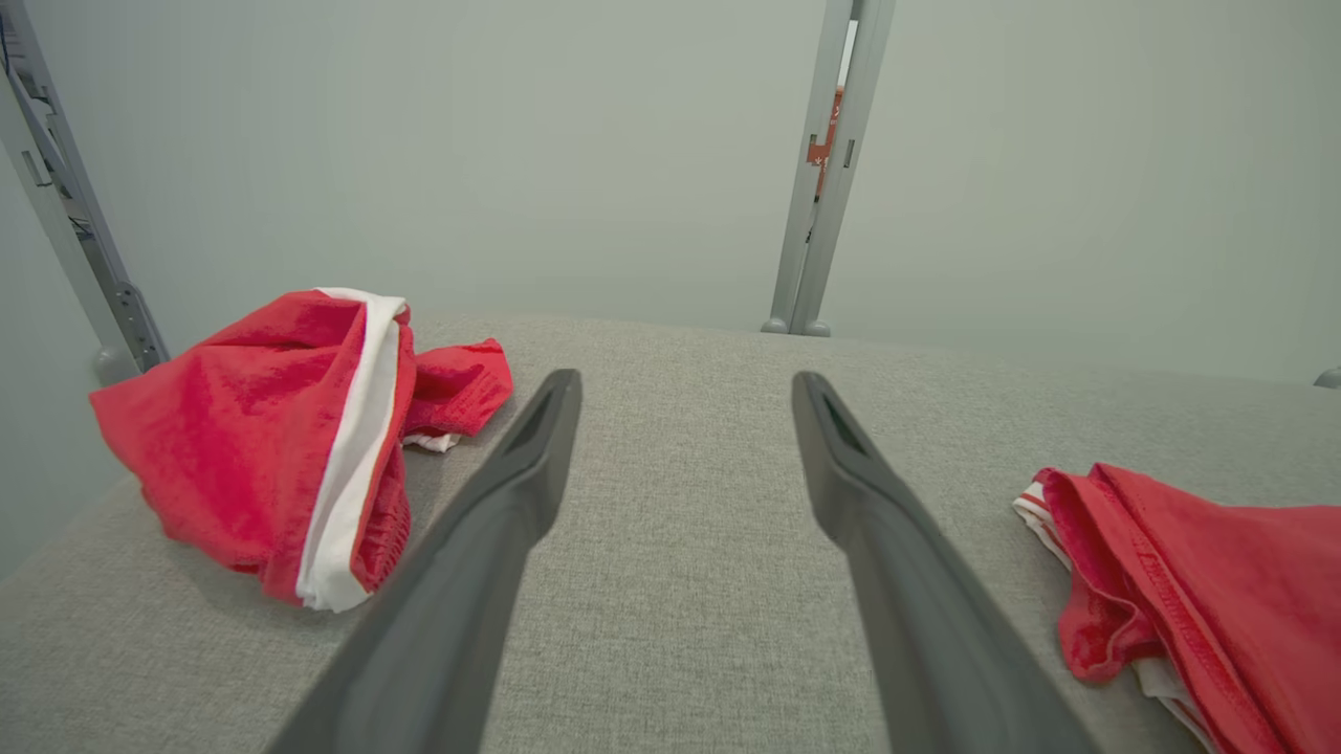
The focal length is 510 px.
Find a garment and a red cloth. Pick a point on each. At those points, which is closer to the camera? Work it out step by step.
Garment: at (258, 427), depth ≈ 21.2 cm
Red cloth: at (1203, 577), depth ≈ 18.6 cm
Compare the depths: 18.6 < 21.2
Closer to the camera: red cloth
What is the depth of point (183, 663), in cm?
17.9
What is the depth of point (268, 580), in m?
0.175
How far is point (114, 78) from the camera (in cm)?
60.2
